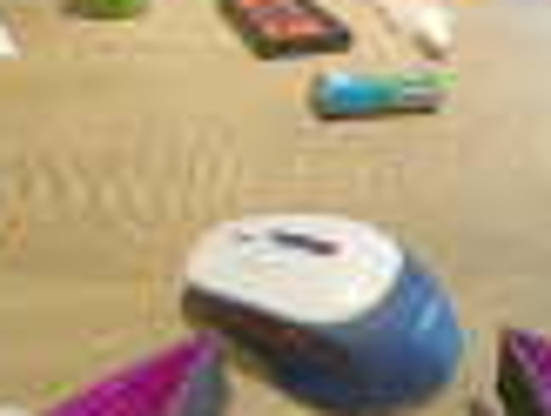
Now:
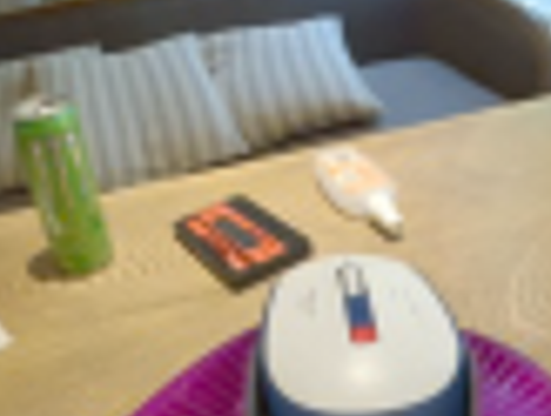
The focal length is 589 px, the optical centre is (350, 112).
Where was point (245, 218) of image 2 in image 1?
[293, 4]
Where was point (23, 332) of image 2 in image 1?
[32, 49]
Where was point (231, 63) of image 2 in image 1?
out of view
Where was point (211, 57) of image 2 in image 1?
out of view
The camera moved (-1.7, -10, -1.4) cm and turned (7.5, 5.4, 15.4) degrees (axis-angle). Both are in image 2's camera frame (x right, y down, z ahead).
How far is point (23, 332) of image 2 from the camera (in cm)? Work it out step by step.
In image 1: (32, 49)
Lens distortion: too large to triangulate
Estimated depth: about 38.9 cm
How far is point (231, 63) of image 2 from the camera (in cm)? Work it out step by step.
In image 1: out of view, so can't triangulate
Estimated depth: about 134.5 cm
